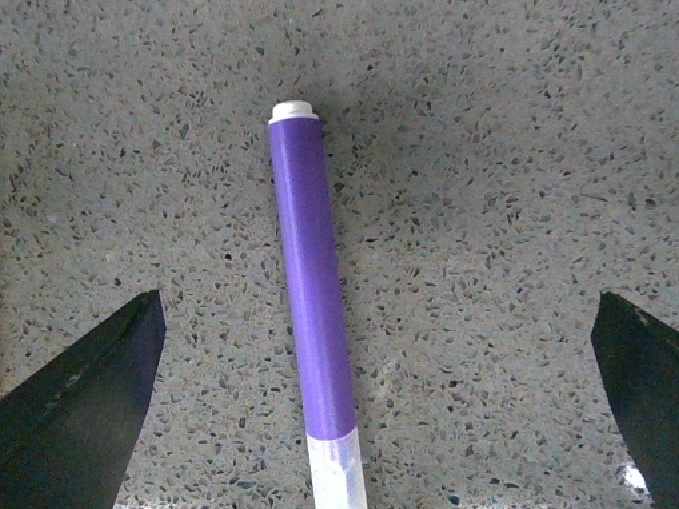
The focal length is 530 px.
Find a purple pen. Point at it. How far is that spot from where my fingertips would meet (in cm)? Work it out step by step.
Where the fingertips would meet: at (370, 313), depth ≈ 10.2 cm
Purple pen: at (292, 127), depth ≈ 15.1 cm
Forward = object depth - fingertip depth = 15.1 - 10.2 = 4.9 cm
Right of the fingertips ≈ -1.8 cm
Down from the fingertips ≈ -4.2 cm
Straight-line distance = √(forward² + right² + down²) = √(4.9² + (-1.8)² + (-4.2)²) = 6.7 cm
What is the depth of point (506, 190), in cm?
16.2
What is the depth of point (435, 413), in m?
0.159
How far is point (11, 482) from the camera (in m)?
0.059
